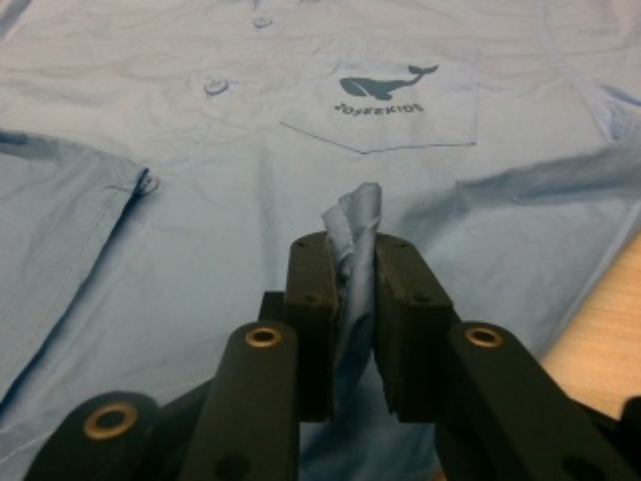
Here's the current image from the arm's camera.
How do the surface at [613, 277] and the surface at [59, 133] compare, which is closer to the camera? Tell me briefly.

That's the surface at [613, 277].

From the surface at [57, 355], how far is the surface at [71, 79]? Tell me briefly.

It comes to 7.2 inches.

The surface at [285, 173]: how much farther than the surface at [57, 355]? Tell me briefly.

The gap is 1.9 inches.

